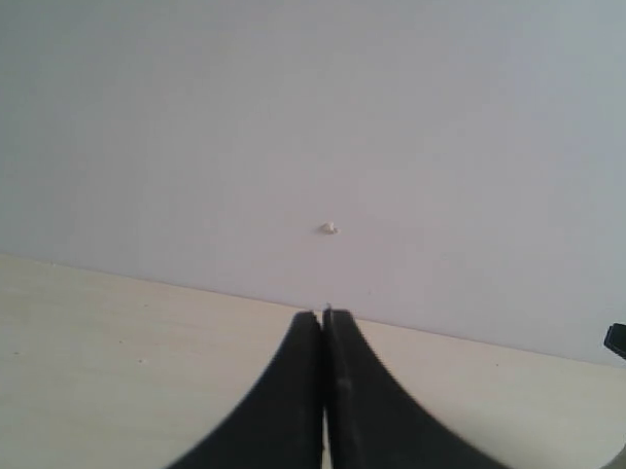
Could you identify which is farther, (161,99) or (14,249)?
(14,249)

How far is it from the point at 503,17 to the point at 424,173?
0.632 feet

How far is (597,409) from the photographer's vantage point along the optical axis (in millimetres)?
645

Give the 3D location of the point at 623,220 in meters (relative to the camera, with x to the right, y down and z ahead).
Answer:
(0.403, -0.018, 0.662)

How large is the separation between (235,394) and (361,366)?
0.43 meters

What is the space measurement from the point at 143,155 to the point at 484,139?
1.343 feet

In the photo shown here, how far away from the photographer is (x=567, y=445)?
55.3 centimetres

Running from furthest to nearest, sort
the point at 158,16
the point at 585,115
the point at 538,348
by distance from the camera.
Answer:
1. the point at 538,348
2. the point at 585,115
3. the point at 158,16

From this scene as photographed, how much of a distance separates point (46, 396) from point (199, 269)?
0.26m

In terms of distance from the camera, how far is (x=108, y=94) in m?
0.57

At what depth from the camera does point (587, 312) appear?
0.72 meters

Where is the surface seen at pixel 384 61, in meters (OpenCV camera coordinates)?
(0.081, -0.197, 0.568)

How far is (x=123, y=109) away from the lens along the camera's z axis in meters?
0.58

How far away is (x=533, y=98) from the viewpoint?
0.59 meters

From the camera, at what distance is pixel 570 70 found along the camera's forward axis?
0.58 meters

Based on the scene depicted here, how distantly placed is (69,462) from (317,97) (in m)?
0.42

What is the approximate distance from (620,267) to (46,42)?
2.492ft

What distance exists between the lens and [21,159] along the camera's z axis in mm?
598

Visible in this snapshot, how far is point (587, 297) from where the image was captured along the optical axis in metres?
0.71

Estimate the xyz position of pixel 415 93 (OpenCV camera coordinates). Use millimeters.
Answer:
(119, -165, 584)

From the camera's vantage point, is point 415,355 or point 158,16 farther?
point 415,355

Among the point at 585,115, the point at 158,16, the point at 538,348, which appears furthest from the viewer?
the point at 538,348

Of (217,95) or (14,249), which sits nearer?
(217,95)
